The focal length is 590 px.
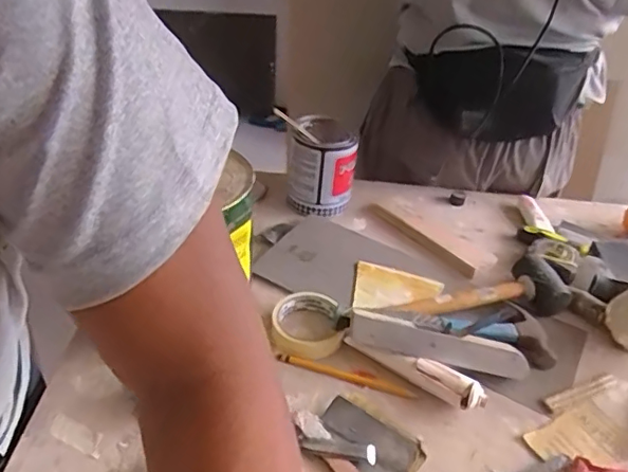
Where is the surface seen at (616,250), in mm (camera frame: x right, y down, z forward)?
(447, 21, 870)

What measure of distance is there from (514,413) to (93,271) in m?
0.56

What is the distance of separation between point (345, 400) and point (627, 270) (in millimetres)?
468

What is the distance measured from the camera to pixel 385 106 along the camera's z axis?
3.542 ft

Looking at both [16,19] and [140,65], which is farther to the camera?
[140,65]

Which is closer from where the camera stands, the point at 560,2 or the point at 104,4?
the point at 104,4

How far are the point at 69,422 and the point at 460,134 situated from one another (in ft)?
2.35

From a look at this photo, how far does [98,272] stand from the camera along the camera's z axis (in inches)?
9.29

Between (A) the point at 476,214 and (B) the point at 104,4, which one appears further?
(A) the point at 476,214

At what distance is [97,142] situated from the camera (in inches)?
8.60

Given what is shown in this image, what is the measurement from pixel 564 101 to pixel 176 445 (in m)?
0.85

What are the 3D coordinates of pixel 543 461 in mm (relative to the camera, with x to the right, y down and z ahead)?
(239, 235, 613)

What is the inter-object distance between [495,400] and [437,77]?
0.53 m

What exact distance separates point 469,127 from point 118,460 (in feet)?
2.31

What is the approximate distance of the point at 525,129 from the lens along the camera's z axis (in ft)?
3.04

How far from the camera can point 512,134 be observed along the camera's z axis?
3.053 ft

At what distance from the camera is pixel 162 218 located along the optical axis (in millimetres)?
243

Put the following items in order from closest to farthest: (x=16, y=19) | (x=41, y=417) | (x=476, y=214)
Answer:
(x=16, y=19), (x=41, y=417), (x=476, y=214)

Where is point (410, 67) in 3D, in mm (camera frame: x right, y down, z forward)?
(165, -288, 1006)

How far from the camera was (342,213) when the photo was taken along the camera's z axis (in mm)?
949

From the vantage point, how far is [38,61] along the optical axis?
200mm

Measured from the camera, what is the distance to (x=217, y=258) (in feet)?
0.90

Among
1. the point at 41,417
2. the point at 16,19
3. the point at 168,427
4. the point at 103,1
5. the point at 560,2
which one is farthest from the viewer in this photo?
the point at 560,2
